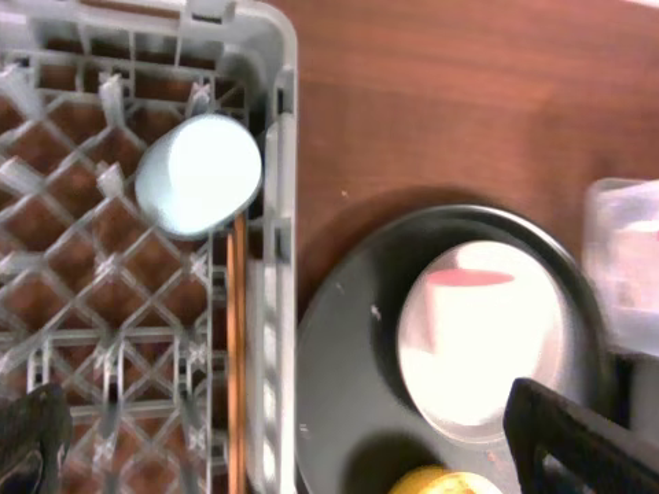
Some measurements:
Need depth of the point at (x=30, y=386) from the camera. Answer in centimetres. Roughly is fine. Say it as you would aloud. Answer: Twenty-nine centimetres.
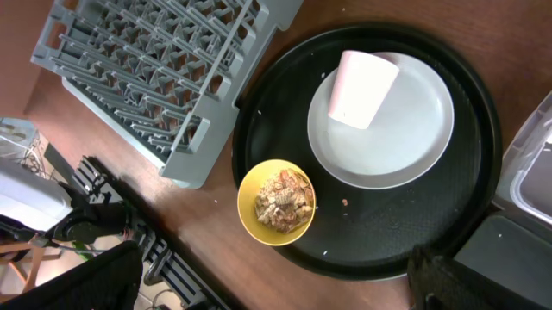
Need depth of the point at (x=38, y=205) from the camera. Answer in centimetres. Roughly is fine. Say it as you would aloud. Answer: Thirty-eight centimetres.
